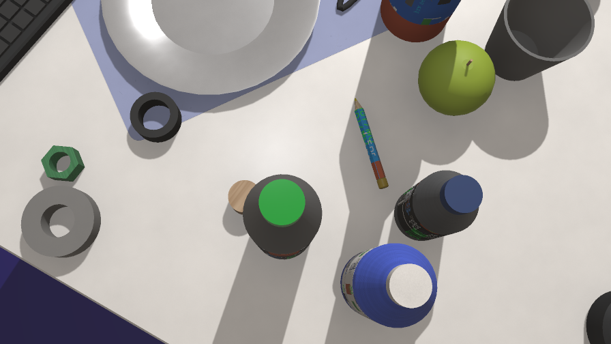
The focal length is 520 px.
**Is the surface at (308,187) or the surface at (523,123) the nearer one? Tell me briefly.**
The surface at (308,187) is closer to the camera.

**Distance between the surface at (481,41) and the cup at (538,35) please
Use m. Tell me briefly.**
Looks like 0.059 meters.

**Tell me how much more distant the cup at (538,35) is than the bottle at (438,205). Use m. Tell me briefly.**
The cup at (538,35) is farther by 0.142 meters.

